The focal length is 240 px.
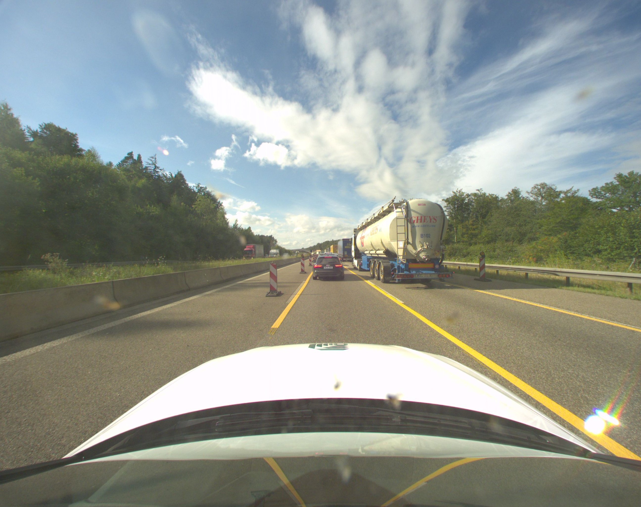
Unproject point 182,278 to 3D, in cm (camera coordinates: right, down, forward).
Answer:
(-617, 114, 1035)

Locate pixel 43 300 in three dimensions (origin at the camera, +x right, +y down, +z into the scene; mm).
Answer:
(-6174, 1057, 5267)

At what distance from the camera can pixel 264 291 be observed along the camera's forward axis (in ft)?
32.1

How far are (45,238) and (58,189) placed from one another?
5390mm

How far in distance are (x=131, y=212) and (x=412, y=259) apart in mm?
38594

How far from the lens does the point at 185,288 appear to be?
10.3 metres

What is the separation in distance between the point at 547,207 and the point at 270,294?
232 ft

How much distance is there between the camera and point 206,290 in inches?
409

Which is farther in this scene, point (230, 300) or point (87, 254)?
point (87, 254)

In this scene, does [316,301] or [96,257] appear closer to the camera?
[316,301]

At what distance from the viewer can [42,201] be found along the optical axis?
25.2 meters

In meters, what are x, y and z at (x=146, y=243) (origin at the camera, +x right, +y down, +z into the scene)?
(-28.11, -1.28, 37.78)

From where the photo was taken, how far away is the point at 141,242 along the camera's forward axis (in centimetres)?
3710

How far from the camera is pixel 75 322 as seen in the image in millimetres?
5704

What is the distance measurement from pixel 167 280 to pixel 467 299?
1080cm

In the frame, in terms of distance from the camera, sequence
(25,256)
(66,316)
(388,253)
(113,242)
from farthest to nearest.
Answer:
1. (113,242)
2. (25,256)
3. (388,253)
4. (66,316)

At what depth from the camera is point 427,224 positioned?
9.63 metres

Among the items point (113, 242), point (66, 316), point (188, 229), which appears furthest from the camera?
point (188, 229)

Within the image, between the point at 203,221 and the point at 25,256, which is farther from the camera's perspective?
the point at 203,221

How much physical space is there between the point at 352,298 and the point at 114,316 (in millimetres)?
6557

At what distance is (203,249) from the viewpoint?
5376cm

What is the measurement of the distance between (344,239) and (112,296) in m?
35.7

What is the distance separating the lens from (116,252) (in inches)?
1281
